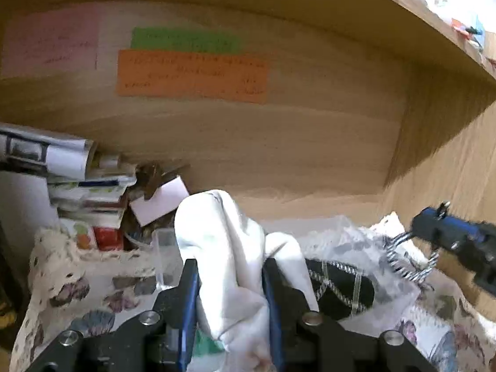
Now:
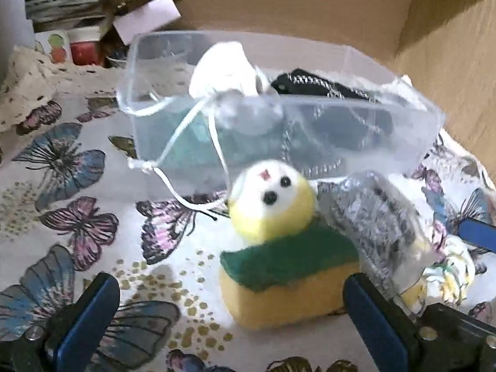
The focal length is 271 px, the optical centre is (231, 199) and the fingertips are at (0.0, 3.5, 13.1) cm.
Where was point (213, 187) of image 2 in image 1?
out of view
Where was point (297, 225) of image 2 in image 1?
out of view
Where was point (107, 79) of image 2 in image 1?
[129, 263]
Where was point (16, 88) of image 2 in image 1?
[45, 264]
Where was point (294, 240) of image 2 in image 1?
out of view
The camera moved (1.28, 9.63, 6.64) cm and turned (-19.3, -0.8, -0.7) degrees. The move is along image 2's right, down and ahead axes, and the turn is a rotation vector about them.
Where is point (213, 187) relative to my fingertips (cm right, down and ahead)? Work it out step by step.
Same point in image 1: out of view, so can't triangulate
Estimated depth ≈ 17.4 cm
Right of the camera = (x − centre x) × depth ÷ focal length = (213 − 231) × 17.4 ÷ 271 = -1.2 cm
Down from the camera = (y − centre y) × depth ÷ focal length = (187 − 199) × 17.4 ÷ 271 = -0.8 cm
Offset = (right, down, depth) − fingertips = (-1.2, -0.8, 17.4) − (0.0, 3.5, 13.1) = (-1.2, -4.3, 4.3) cm
Would the fingertips close on that exact spot? no
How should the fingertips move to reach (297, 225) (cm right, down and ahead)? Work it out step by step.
Same point in image 1: out of view, so can't triangulate
Estimated depth ≈ 13.8 cm
Right of the camera ≈ 3.5 cm
Down from the camera ≈ 1.4 cm
Offset = (right, down, depth) − fingertips = (3.5, 1.4, 13.8) − (0.0, 3.5, 13.1) = (3.5, -2.1, 0.7) cm
Would the fingertips close on that exact spot? no
